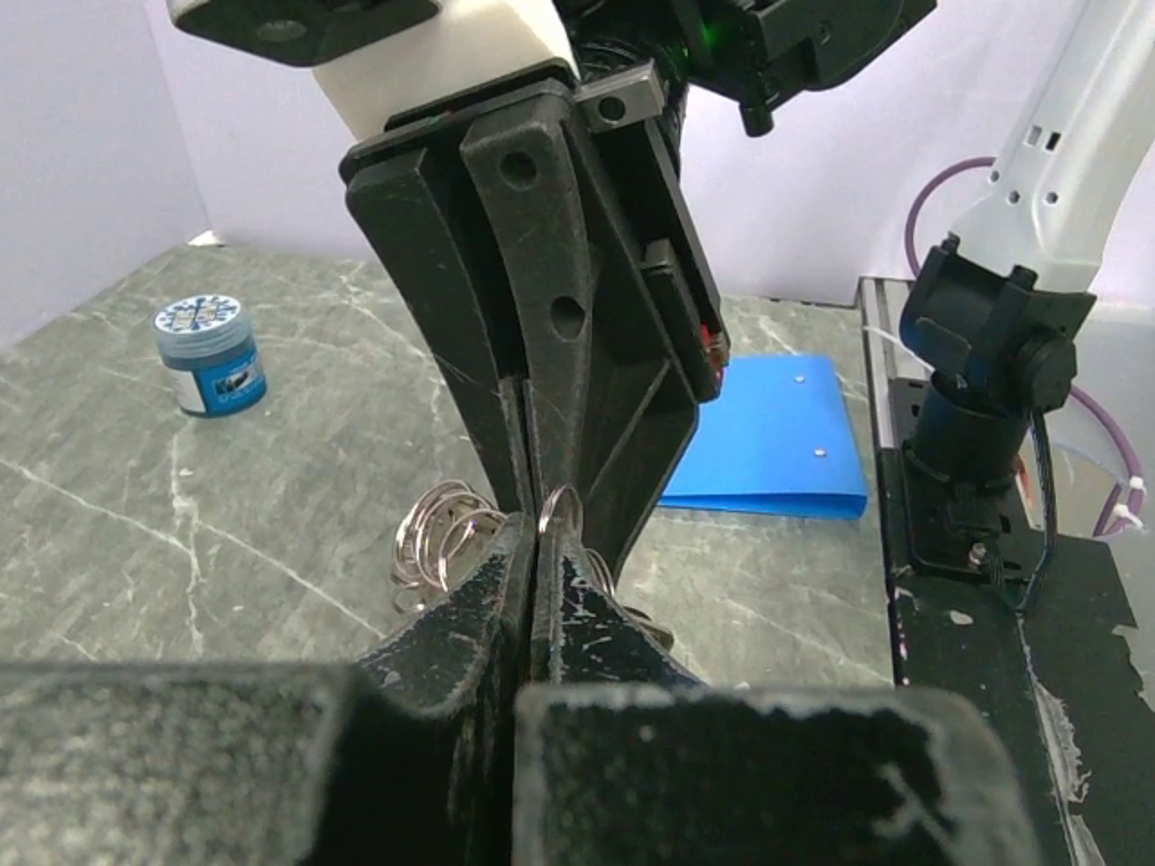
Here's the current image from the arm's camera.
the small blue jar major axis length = 87 millimetres.
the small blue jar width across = 60 millimetres.
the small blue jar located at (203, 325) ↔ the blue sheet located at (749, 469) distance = 386 millimetres.
